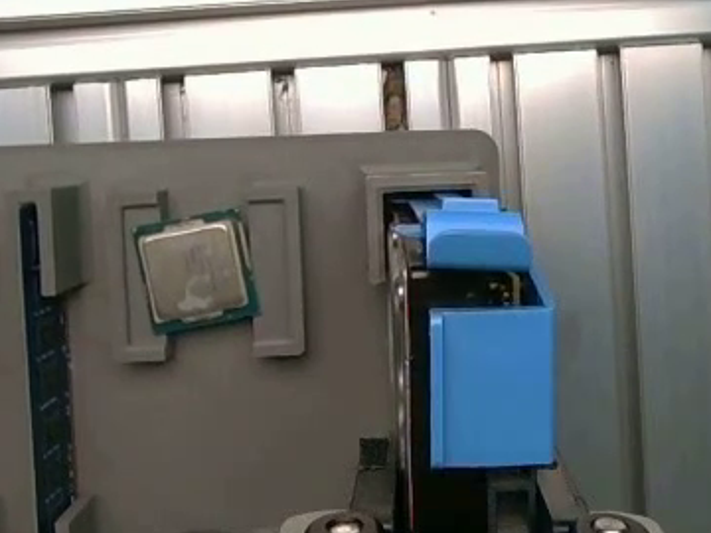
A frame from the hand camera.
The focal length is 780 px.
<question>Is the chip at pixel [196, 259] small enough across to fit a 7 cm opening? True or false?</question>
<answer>true</answer>
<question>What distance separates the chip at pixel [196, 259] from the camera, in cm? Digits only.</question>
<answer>26.4</answer>
